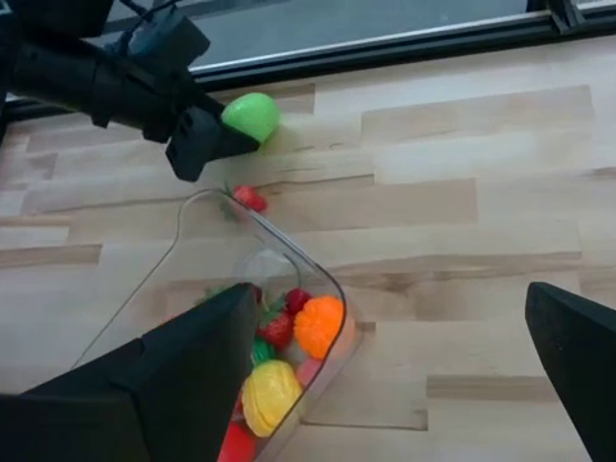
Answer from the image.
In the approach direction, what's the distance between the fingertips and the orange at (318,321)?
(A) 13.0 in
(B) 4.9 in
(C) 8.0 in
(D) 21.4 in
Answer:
C
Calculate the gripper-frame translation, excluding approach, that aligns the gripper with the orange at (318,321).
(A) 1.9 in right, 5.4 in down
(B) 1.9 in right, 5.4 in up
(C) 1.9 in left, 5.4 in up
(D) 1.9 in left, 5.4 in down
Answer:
D
